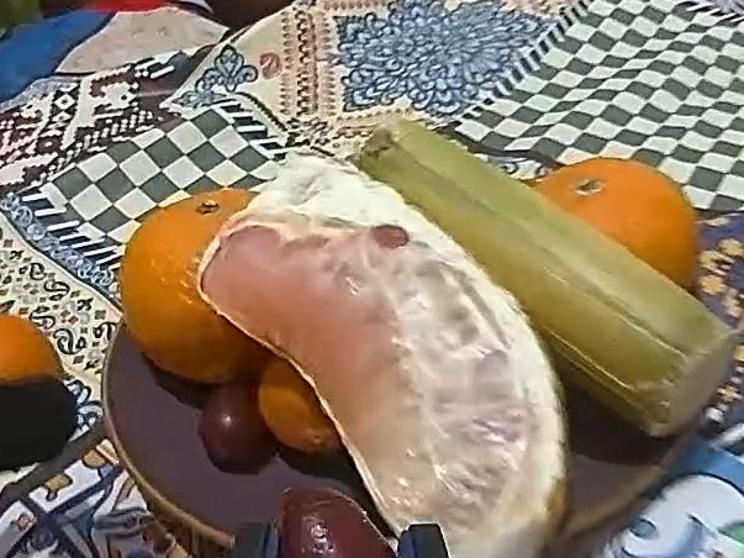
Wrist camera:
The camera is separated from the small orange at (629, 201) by 8.1 inches.
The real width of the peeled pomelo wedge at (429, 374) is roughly 1.9 inches.
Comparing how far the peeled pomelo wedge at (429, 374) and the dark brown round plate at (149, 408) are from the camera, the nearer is the peeled pomelo wedge.
